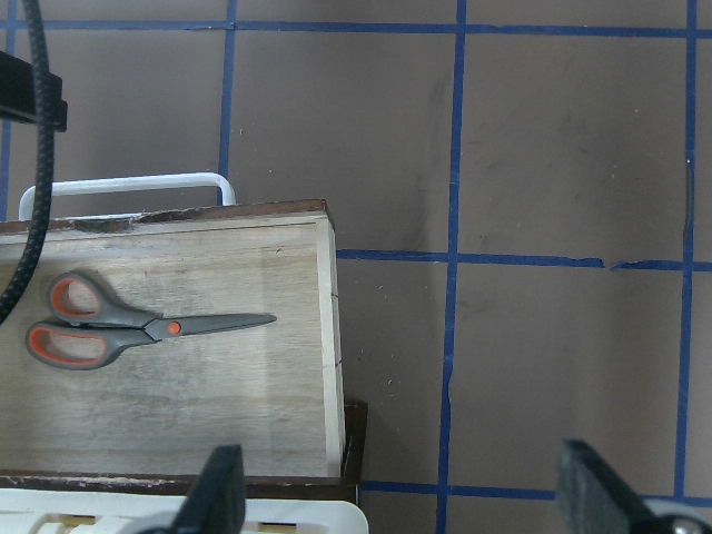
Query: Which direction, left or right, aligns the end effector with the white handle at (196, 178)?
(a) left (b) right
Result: a
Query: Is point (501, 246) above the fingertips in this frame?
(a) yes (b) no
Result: a
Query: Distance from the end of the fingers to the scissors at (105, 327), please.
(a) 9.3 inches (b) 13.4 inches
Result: b
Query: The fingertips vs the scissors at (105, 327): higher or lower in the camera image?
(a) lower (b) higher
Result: a
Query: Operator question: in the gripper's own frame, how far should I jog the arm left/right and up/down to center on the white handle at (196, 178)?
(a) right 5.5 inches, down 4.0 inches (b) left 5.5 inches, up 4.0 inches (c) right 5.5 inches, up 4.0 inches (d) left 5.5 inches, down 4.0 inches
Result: b
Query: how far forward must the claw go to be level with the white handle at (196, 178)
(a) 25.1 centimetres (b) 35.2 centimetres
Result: a
